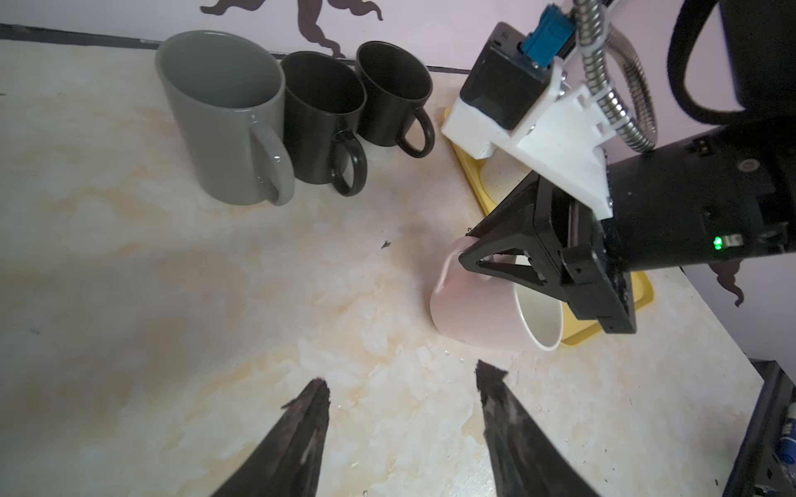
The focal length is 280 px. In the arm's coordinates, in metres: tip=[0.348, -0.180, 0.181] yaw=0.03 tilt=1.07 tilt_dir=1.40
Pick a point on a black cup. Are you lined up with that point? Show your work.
Black cup: pixel (324, 90)
Spot straight below the gripper: (329, 414)
Error right in the picture ~ -0.053 m
Error up in the picture ~ 0.276 m
Picture right, in the arm's axes = (cos(yaw), sin(yaw)) = (cos(0.03), sin(0.03)) = (1.000, 0.030)
Picture up, in the arm's axes = (-sin(yaw), cos(yaw)) = (-0.030, 1.000)
Move = error right * picture right + error up * picture up = -0.053 * (1.000, 0.030) + 0.276 * (-0.030, 1.000) = (-0.061, 0.274) m
Target = tip + move = (0.348, -0.180) + (-0.061, 0.274) = (0.287, 0.094) m
Length of the move = sqrt((-0.061)**2 + 0.274**2) = 0.281 m
Lined up (within 0.02 m)? 0.281 >= 0.02, so no
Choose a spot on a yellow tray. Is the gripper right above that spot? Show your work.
Yellow tray: pixel (578, 330)
Spot straight below the gripper: (329, 414)
Error right in the picture ~ 0.313 m
Error up in the picture ~ 0.091 m
Picture right, in the arm's axes = (cos(yaw), sin(yaw)) = (cos(0.03), sin(0.03)) = (1.000, 0.030)
Picture up, in the arm's axes = (-sin(yaw), cos(yaw)) = (-0.030, 1.000)
Move = error right * picture right + error up * picture up = 0.313 * (1.000, 0.030) + 0.091 * (-0.030, 1.000) = (0.310, 0.100) m
Target = tip + move = (0.348, -0.180) + (0.310, 0.100) = (0.658, -0.080) m
Length of the move = sqrt(0.310**2 + 0.100**2) = 0.326 m
Lined up (within 0.02 m)? 0.326 >= 0.02, so no
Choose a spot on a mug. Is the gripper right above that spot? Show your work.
Mug: pixel (222, 78)
Spot straight below the gripper: (329, 414)
Error right in the picture ~ -0.133 m
Error up in the picture ~ 0.226 m
Picture right, in the arm's axes = (cos(yaw), sin(yaw)) = (cos(0.03), sin(0.03)) = (1.000, 0.030)
Picture up, in the arm's axes = (-sin(yaw), cos(yaw)) = (-0.030, 1.000)
Move = error right * picture right + error up * picture up = -0.133 * (1.000, 0.030) + 0.226 * (-0.030, 1.000) = (-0.140, 0.222) m
Target = tip + move = (0.348, -0.180) + (-0.140, 0.222) = (0.208, 0.042) m
Length of the move = sqrt((-0.140)**2 + 0.222**2) = 0.262 m
Lined up (within 0.02 m)? 0.262 >= 0.02, so no
